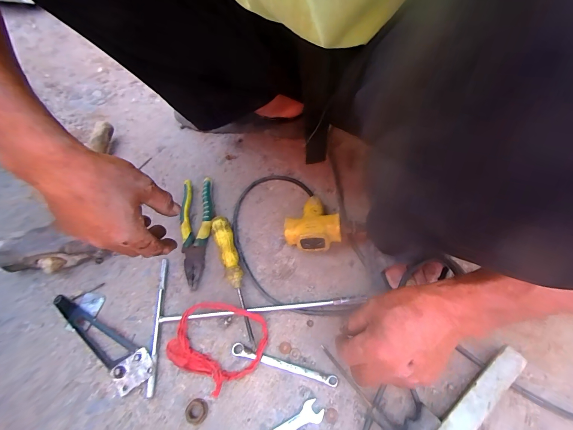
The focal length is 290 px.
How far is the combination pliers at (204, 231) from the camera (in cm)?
47.0
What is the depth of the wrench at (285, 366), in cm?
37.5
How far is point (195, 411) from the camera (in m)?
0.35
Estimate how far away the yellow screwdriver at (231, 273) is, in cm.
42.8
